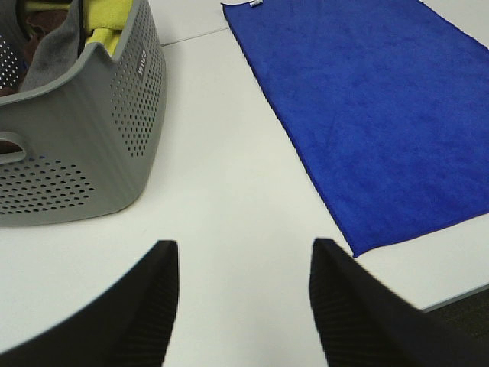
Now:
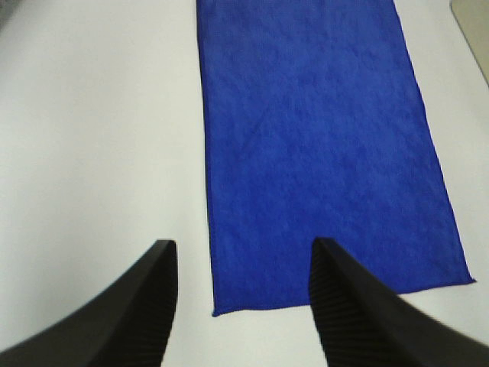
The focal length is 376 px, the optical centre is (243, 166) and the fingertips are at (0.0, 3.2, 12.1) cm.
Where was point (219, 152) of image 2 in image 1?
[310, 154]
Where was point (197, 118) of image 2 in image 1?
[285, 141]
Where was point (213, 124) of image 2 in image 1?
[298, 139]
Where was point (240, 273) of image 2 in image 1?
[363, 223]
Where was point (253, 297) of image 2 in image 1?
[382, 236]
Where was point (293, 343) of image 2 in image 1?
[439, 260]
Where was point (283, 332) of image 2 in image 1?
[424, 254]
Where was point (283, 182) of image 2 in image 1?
[372, 152]
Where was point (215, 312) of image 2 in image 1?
[355, 254]
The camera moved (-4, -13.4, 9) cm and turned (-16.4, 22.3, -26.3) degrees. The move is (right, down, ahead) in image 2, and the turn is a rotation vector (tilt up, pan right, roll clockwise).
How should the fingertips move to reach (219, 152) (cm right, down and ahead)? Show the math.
In image 1: (310, 154)
Lens distortion: small
With the camera's turn undone = (310, 154) rotated by (16.4, -22.3, 26.3) degrees = (190, 43)
Parallax in y = 43 − 152 = -109 px
Pixels from centre = 43 − 166 = -123 px
Depth = (focal length × move down − pixels from centre × move ahead) / parallax = (376 × (-13.4) − (-123) × 9) / (-109) = (-5038.4 − (-1107)) / (-109) = -3931.4 / (-109) = 36.1 cm
Right of the camera = (x − centre x) × depth / focal length = (219 − 243) × 36.1 / 376 = -2.3 cm
Down from the camera = (y − centre y) × depth / focal length = (152 − 166) × 36.1 / 376 = -1.3 cm
From the fingertips = (right, down, depth) − fingertips = (-2.3, -1.3, 36.1) − (0.0, 3.2, 12.1) = (-2.3, -4.5, 24.0) cm
If I closed now, would that point be between the fingertips? no
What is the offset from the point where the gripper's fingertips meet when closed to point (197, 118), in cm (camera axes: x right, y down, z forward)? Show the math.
In image 1: (285, 141)
Lens distortion: small
With the camera's turn undone = (285, 141) rotated by (16.4, -22.3, 26.3) degrees = (172, 16)
Parallax in y = 16 − 118 = -102 px
Pixels from centre = 16 − 166 = -150 px
Depth = (focal length × move down − pixels from centre × move ahead) / parallax = (376 × (-13.4) − (-150) × 9) / (-102) = (-5038.4 − (-1350)) / (-102) = -3688.4 / (-102) = 36.2 cm
Right of the camera = (x − centre x) × depth / focal length = (197 − 243) × 36.2 / 376 = -4.4 cm
Down from the camera = (y − centre y) × depth / focal length = (118 − 166) × 36.2 / 376 = -4.6 cm
From the fingertips = (right, down, depth) − fingertips = (-4.4, -4.6, 36.2) − (0.0, 3.2, 12.1) = (-4.4, -7.8, 24.1) cm
If I closed now, would that point be between the fingertips? no
